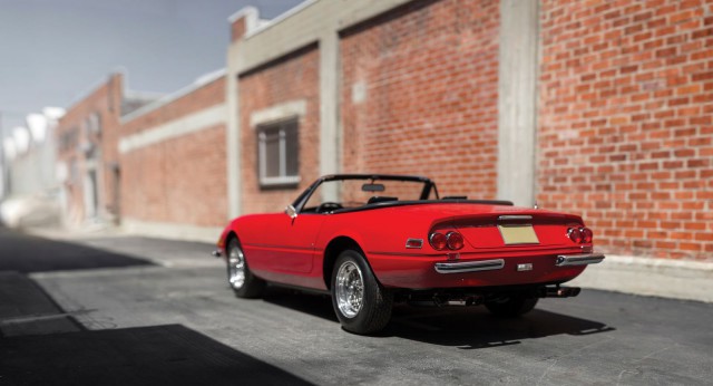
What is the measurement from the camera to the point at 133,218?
83.5 feet

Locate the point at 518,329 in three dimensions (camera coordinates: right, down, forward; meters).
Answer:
(1.37, 1.15, 5.16)

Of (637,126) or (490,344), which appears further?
(637,126)

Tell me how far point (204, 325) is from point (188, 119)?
578 inches

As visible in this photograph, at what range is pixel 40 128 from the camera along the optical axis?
50.4 metres

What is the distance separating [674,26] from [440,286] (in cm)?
433

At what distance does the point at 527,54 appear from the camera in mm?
8078

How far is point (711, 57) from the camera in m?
6.28

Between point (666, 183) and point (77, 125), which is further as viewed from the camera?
point (77, 125)

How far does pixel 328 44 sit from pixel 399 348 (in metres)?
8.83

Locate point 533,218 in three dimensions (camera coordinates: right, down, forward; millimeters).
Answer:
(1359, 193, 4703)

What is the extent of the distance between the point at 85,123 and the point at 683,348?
3356cm

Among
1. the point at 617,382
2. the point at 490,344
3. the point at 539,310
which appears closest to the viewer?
the point at 617,382

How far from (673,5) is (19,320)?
732 centimetres

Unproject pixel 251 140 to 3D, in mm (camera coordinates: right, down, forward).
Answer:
(-2658, -1336, 15430)

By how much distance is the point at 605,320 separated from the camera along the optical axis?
5.57 meters

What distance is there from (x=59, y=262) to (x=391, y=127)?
21.8ft

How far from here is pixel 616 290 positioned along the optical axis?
7.12 metres

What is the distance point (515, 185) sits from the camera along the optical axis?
27.2ft

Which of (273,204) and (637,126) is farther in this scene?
(273,204)

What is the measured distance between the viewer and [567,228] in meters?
4.88

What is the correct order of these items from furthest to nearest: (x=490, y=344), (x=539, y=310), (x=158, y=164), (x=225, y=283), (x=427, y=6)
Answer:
(x=158, y=164) > (x=427, y=6) > (x=225, y=283) > (x=539, y=310) > (x=490, y=344)

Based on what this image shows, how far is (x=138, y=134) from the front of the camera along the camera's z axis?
2445 cm
